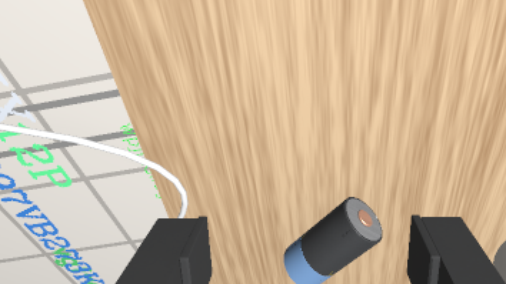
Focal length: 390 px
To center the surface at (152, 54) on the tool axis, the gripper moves 0.061 m to the left and 0.050 m up.
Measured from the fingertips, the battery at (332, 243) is 0.076 m away.
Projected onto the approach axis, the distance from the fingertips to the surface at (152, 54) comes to 0.051 m.
